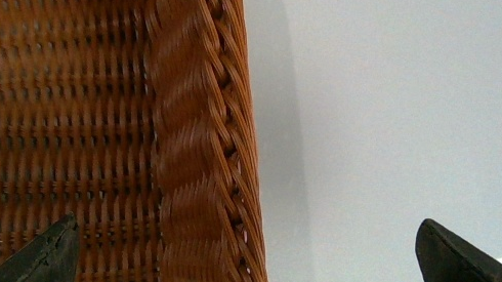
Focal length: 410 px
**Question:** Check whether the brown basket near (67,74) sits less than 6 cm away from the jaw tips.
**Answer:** No.

